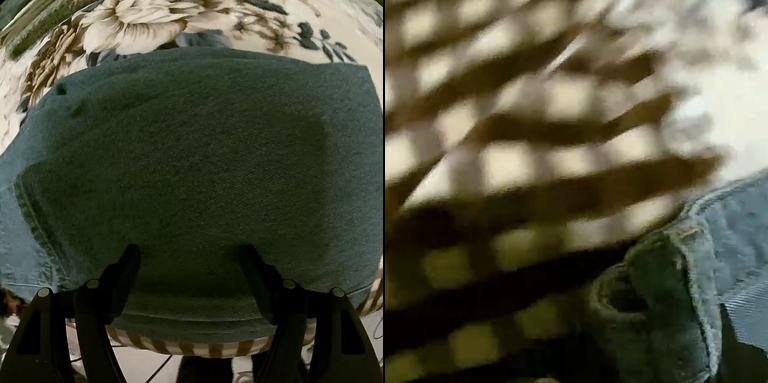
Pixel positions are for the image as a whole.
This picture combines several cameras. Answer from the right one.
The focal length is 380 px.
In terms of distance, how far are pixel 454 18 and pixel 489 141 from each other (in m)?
0.070

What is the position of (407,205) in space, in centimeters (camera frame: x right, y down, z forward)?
(-7.0, 0.5, 14.5)

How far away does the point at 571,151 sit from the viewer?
0.553 feet

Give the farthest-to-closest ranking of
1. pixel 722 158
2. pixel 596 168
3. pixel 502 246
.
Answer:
pixel 722 158 > pixel 596 168 > pixel 502 246

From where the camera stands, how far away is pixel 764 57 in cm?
24.4

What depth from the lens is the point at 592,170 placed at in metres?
0.169

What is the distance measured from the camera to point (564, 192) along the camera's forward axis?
162 millimetres

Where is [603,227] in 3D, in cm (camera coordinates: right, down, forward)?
(1.2, 1.5, 16.4)

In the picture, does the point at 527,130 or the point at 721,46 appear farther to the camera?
the point at 721,46

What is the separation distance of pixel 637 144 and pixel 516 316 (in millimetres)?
97

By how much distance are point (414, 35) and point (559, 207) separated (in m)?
0.112

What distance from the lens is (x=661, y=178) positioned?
18.0 cm

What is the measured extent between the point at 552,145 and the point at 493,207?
0.038 meters

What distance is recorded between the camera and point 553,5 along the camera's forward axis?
189 mm

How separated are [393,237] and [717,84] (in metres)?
0.192

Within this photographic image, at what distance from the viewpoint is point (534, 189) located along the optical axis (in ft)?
0.520

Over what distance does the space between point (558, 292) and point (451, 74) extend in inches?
4.22

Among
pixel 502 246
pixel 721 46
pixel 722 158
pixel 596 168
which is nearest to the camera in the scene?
pixel 502 246

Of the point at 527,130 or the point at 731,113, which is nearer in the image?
the point at 527,130

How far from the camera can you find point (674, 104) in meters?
0.196

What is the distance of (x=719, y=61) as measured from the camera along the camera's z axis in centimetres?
22.1

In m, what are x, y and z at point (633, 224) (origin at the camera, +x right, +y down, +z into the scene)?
(0.025, 0.015, 0.168)

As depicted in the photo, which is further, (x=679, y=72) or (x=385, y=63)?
(x=679, y=72)
